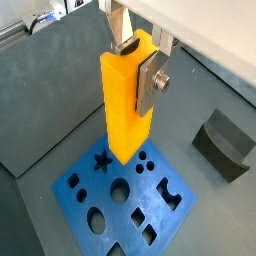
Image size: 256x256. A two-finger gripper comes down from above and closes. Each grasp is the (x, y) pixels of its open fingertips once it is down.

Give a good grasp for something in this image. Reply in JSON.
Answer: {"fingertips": [[224, 178], [233, 157]]}

